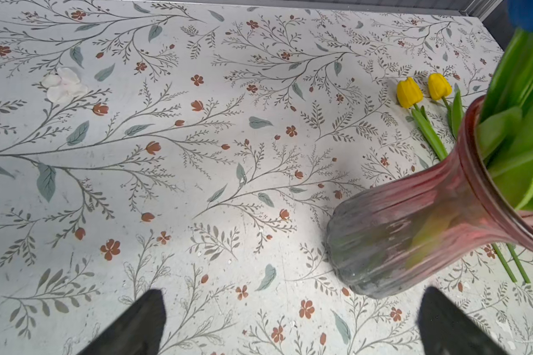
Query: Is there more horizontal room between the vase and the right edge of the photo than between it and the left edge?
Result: no
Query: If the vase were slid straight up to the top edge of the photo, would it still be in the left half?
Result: no
